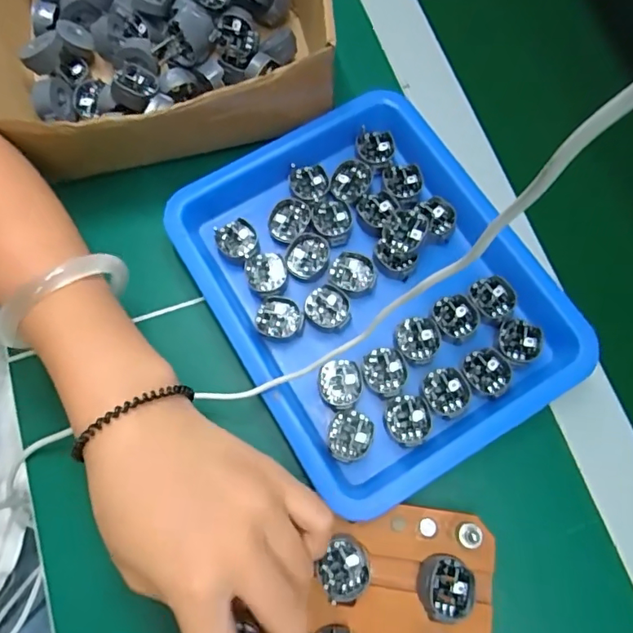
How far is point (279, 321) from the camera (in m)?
0.305
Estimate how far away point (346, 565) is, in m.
0.257
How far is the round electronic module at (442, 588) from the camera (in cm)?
25.7
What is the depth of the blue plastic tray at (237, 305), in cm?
31.0
